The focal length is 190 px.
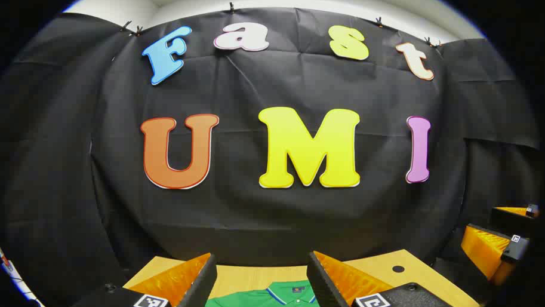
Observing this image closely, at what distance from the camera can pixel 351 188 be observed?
1.938 ft

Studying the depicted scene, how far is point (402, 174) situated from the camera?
1.924 feet

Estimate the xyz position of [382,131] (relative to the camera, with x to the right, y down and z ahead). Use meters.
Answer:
(0.399, -0.103, 0.611)

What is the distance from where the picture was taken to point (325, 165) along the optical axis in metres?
0.597

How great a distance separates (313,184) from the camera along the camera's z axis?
58.7cm

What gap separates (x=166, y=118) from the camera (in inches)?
23.66

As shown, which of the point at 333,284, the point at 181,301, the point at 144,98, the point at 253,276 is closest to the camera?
the point at 181,301

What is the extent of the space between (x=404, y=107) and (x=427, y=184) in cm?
35.8

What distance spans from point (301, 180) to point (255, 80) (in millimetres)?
418

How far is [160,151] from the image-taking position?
0.582m

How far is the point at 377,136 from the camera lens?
612 mm

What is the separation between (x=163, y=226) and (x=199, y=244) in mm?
149

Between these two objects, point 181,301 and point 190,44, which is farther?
point 190,44

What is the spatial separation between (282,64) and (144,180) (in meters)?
0.683

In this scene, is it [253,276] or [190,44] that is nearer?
[253,276]

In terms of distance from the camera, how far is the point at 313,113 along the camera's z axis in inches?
23.96

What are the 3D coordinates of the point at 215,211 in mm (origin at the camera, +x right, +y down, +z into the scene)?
(-183, 207, 568)
